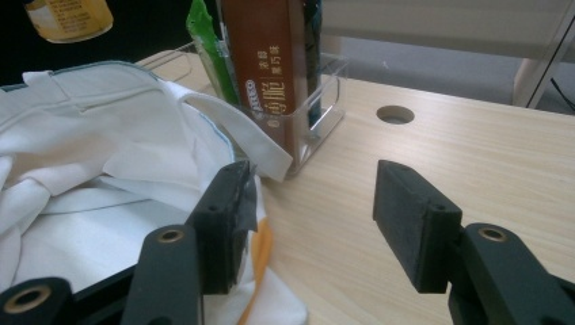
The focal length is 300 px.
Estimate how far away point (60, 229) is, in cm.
28.2
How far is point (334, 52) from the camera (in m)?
2.08
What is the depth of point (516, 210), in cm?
26.6
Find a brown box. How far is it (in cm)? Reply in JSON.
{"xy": [265, 23], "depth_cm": 22.8}
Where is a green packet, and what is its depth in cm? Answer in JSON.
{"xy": [210, 48], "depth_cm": 26.4}
